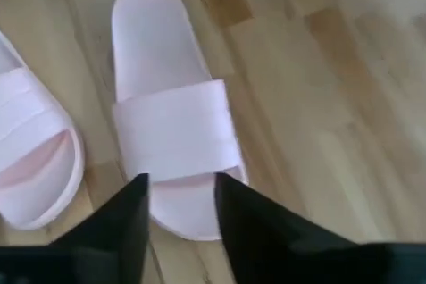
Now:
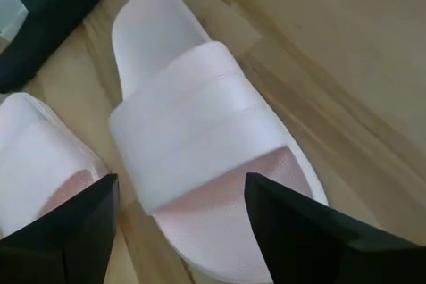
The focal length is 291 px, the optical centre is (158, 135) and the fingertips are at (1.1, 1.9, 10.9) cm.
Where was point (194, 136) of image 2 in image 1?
[189, 145]
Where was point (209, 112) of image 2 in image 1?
[204, 133]
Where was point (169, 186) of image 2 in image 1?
[162, 173]
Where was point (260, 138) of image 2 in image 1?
[229, 159]
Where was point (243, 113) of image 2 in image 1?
[224, 141]
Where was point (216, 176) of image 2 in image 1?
[196, 174]
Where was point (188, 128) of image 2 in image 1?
[187, 139]
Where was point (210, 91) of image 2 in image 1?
[207, 120]
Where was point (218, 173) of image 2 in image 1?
[198, 173]
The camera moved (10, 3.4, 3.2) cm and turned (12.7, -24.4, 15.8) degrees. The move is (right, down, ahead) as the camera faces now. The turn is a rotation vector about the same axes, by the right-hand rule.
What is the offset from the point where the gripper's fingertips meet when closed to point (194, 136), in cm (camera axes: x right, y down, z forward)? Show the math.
Match in image 1: (189, 145)
Lens distortion: small
With the camera's turn undone = (189, 145) rotated by (-12.7, 24.4, -15.8) degrees = (344, 188)
Disparity in x = 344 - 194 = 150 px
Pixels from centre = 344 - 158 = 186 px
Depth = (focal length * move right - pixels from centre * move ahead) / disparity = (291 * 10 - 186 * 3.2) / 150 = (2910 - 595.2) / 150 = 2314.8 / 150 = 15.4 cm
Right of the camera = (x - centre x) * depth / focal length = (194 - 158) * 15.4 / 291 = 1.9 cm
Down from the camera = (y - centre y) * depth / focal length = (136 - 135) * 15.4 / 291 = 0.1 cm
Offset = (right, down, depth) - fingertips = (1.9, 0.1, 15.4) - (1.1, 1.9, 10.9) = (0.8, -1.8, 4.5) cm
If I closed now, would that point be between the fingertips? no
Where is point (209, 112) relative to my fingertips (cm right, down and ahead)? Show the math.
Match in image 1: (204, 133)
Lens distortion: small
With the camera's turn undone = (204, 133) rotated by (-12.7, 24.4, -15.8) degrees = (358, 169)
Disparity in x = 358 - 209 = 149 px
Pixels from centre = 358 - 158 = 200 px
Depth = (focal length * move right - pixels from centre * move ahead) / disparity = (291 * 10 - 200 * 3.2) / 149 = (2910 - 640) / 149 = 2270 / 149 = 15.2 cm
Right of the camera = (x - centre x) * depth / focal length = (209 - 158) * 15.2 / 291 = 2.7 cm
Down from the camera = (y - centre y) * depth / focal length = (112 - 135) * 15.2 / 291 = -1.2 cm
Offset = (right, down, depth) - fingertips = (2.7, -1.2, 15.2) - (1.1, 1.9, 10.9) = (1.6, -3.1, 4.3) cm
If I closed now, would that point be between the fingertips? no
